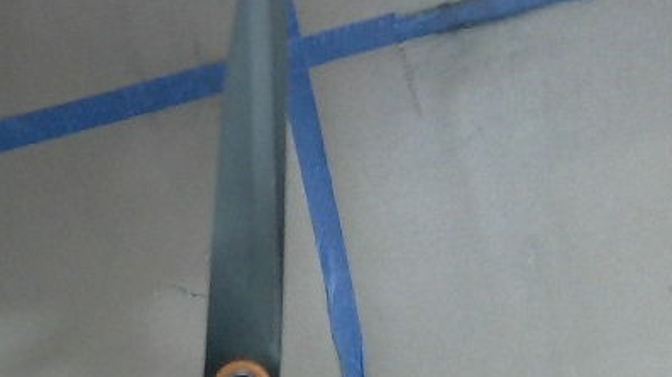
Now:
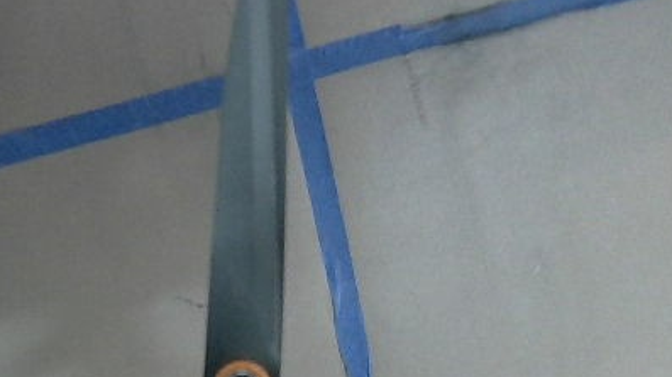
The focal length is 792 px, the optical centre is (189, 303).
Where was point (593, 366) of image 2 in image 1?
[586, 356]
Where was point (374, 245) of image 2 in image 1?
[369, 235]
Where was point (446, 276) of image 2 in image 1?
[440, 266]
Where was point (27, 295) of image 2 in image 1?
[21, 283]
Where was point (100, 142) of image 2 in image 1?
[94, 130]
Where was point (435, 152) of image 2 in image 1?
[430, 142]
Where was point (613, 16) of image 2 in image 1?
[608, 5]
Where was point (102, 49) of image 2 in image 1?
[96, 37]
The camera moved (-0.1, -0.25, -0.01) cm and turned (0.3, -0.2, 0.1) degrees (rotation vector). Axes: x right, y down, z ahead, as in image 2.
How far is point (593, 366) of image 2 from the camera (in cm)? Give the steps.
In image 1: (586, 356)
Lens distortion: small
Without the rotation = (586, 356) rotated by (-0.3, 0.2, -0.1) degrees = (590, 360)
Parallax in y = 360 − 366 = -6 px, too small to triangulate
Depth by eye ≈ 30.6 cm
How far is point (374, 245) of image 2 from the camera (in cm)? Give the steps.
In image 1: (369, 235)
Lens distortion: small
Without the rotation = (369, 235) rotated by (-0.3, 0.2, -0.1) degrees = (372, 239)
Parallax in y = 239 − 245 = -6 px, too small to triangulate
Depth by eye ≈ 28.2 cm
